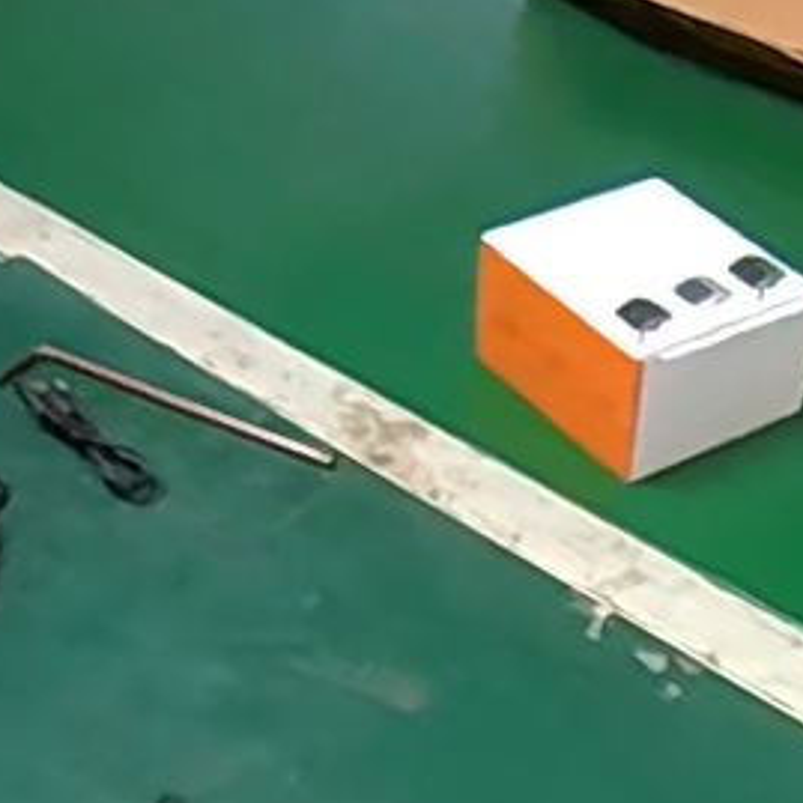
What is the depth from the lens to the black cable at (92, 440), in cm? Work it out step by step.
Edge pixels: (23, 375), (150, 505)
Real size parallel to the image plane ≈ 7.5 cm
Size in the image = √((150 - 23)² + (505 - 375)²) = 182 px
Focal length ≈ 1690 px
Distance = focal length × real size / size in the image = 1690 × 7.5 / 182 = 69.6 cm
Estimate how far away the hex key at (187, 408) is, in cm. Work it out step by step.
Edge pixels: (2, 368), (335, 456)
Real size parallel to the image plane ≈ 14.5 cm
Size in the image = √((335 - 2)² + (456 - 368)²) = 344 px
Distance = focal length × real size / size in the image = 1690 × 14.5 / 344 = 71.2 cm
